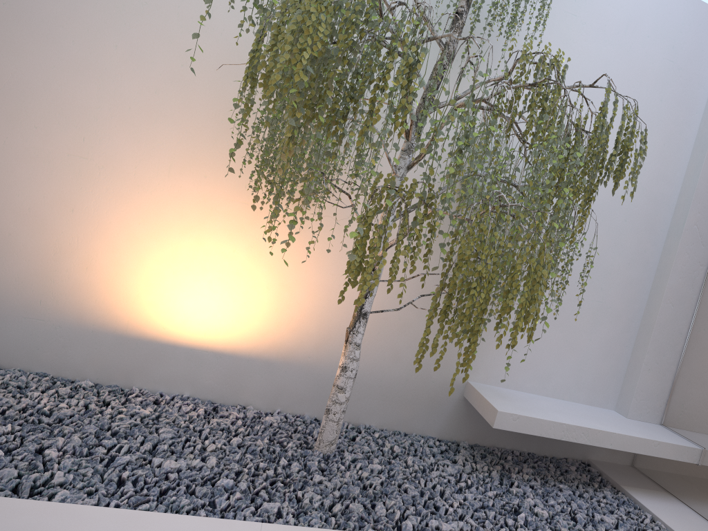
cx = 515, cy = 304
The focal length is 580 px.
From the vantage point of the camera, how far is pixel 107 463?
2337 mm

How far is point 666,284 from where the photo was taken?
13.5ft

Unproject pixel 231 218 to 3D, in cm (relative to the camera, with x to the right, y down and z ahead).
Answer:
(-163, -49, 329)

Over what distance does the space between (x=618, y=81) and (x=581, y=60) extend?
0.31 metres

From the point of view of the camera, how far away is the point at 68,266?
307cm

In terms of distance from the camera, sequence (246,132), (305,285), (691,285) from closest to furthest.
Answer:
(246,132) < (305,285) < (691,285)

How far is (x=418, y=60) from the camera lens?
6.73 feet

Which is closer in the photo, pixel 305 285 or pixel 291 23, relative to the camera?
pixel 291 23

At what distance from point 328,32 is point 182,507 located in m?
1.76

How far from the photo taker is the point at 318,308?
3512 millimetres

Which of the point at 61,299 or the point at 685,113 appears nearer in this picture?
the point at 61,299

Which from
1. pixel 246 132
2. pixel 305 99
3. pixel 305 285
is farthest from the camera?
pixel 305 285

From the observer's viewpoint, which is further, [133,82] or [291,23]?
[133,82]

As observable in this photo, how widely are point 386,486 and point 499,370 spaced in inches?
50.2

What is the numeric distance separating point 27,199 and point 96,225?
1.05 feet

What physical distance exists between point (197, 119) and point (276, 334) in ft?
4.16

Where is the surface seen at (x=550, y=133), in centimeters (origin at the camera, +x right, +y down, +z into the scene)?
(12, -74, 249)

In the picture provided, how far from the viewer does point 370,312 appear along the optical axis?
3115mm

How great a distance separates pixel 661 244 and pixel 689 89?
112cm

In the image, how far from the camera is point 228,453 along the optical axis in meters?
2.73

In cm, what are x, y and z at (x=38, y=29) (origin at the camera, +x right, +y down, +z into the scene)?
(-242, -137, 290)

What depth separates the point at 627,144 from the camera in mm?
2801

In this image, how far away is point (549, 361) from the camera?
4068 millimetres
